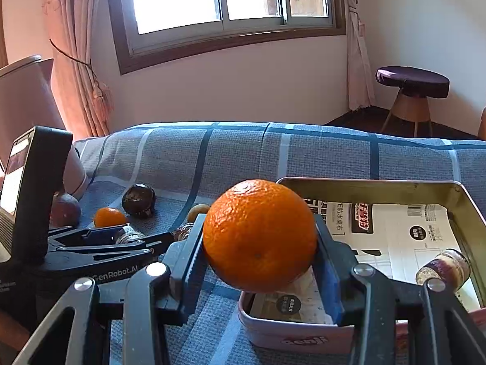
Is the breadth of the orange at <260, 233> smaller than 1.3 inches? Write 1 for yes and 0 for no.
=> 0
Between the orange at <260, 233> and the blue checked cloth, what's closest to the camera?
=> The orange is nearer the lens.
